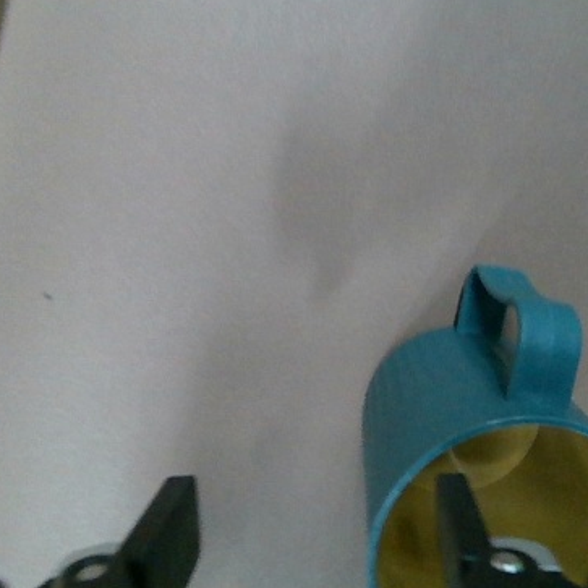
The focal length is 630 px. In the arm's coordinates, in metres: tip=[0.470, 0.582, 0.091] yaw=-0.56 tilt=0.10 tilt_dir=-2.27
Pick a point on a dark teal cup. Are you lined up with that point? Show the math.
Dark teal cup: at (468, 397)
Going straight down, the gripper lands at: (332, 368)
Error right in the picture ≈ 0.041 m
Error up in the picture ≈ 0.022 m (as if seen from straight overhead; perspective puts the point's pixel below the landing spot)
Picture right, in the arm's axes = (cos(yaw), sin(yaw)) = (cos(-0.56), sin(-0.56)) = (0.847, -0.531)
Picture up, in the arm's axes = (-sin(yaw), cos(yaw)) = (0.531, 0.847)
Move = error right × picture right + error up × picture up = 0.041 × (0.847, -0.531) + 0.022 × (0.531, 0.847) = (0.046, -0.003) m
Target = tip + move = (0.470, 0.582) + (0.046, -0.003) = (0.516, 0.579) m
Distance to move = √(0.046² + (-0.003)²) = 0.046 m
Lined up (within 0.02 m)? 0.046 ≥ 0.02, so no
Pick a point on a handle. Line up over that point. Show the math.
Handle: at (543, 368)
Going straight down, the gripper lands at: (332, 368)
Error right in the picture ≈ 0.057 m
Error up in the picture ≈ 0.035 m
Picture right, in the arm's axes = (cos(yaw), sin(yaw)) = (cos(-0.56), sin(-0.56)) = (0.847, -0.531)
Picture up, in the arm's axes = (-sin(yaw), cos(yaw)) = (0.531, 0.847)
Move = error right × picture right + error up × picture up = 0.057 × (0.847, -0.531) + 0.035 × (0.531, 0.847) = (0.067, -0.001) m
Target = tip + move = (0.470, 0.582) + (0.067, -0.001) = (0.537, 0.581) m
Distance to move = √(0.067² + (-0.001)²) = 0.067 m
Lined up before moving (within 0.02 m)? 0.067 ≥ 0.02, so no
